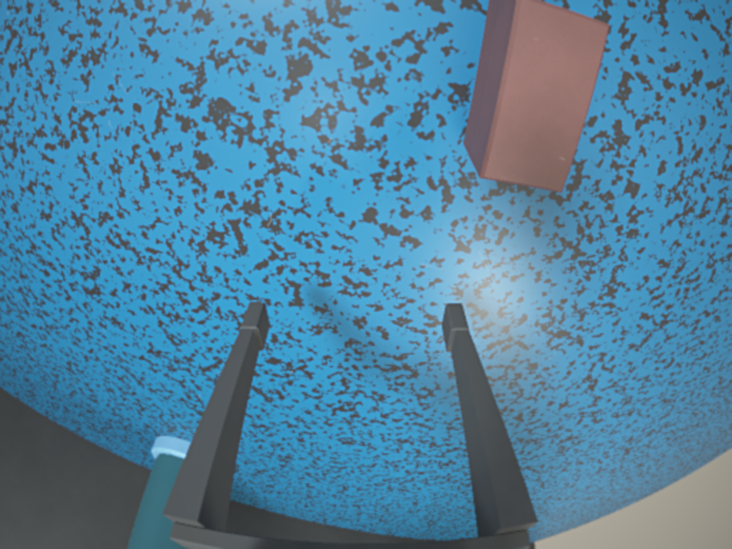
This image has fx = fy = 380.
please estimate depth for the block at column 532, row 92 10.5 centimetres.
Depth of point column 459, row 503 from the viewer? 47.4 centimetres.
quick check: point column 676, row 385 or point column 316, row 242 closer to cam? Point column 316, row 242.
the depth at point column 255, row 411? 31.8 centimetres.
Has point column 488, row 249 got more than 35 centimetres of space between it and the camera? No.
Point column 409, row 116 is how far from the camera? 15.2 centimetres.
